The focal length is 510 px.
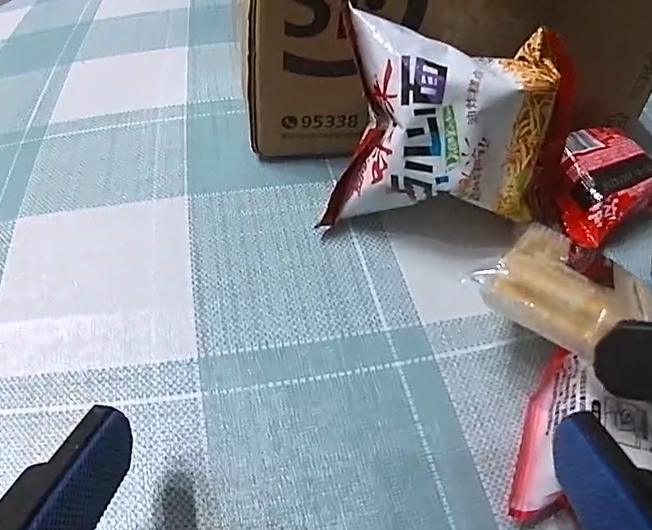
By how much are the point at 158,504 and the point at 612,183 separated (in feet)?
0.764

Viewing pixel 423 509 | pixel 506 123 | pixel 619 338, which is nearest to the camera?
pixel 619 338

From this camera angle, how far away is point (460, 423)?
166 mm

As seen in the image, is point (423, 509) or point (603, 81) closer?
point (423, 509)

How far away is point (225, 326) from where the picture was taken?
189 millimetres

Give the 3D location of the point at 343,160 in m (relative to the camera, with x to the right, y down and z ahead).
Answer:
(0.009, -0.054, 0.258)

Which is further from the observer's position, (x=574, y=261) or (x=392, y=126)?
(x=392, y=126)

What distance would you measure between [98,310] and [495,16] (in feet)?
0.700

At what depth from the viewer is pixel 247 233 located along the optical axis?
221 millimetres

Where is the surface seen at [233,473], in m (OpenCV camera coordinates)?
(-0.030, 0.067, 0.151)

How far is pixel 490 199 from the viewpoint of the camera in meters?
0.195

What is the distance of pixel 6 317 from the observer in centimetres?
18.6

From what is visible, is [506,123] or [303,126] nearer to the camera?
[506,123]

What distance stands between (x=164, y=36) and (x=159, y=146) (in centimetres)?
15.6

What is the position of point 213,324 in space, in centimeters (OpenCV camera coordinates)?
(-4.3, 2.3, 18.9)

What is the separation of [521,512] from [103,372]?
152mm

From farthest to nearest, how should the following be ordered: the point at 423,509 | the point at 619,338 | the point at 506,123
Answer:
the point at 506,123 > the point at 423,509 > the point at 619,338

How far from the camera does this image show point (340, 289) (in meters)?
0.203

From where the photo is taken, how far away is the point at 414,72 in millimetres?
177

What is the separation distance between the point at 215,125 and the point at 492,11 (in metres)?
0.161

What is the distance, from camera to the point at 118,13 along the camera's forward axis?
1.314ft

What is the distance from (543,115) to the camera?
0.585 ft

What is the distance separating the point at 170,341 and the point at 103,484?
8.5cm
